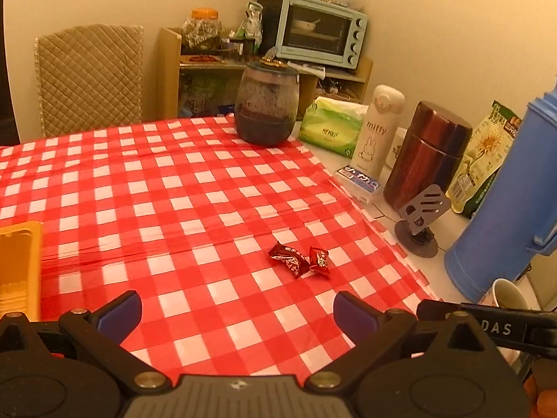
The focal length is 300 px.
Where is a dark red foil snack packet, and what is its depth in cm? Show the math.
Location: (289, 255)
Edges: (274, 246), (306, 272)
Span in the image = sqrt((306 - 274)^2 + (272 - 246)^2) = 41 px
Physical span ≈ 5.2 cm
Depth = focal length * physical span / span in the image = 300 * 5.2 / 41 = 38.0 cm
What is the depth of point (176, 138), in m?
0.58
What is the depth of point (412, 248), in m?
0.42
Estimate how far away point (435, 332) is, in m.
0.08
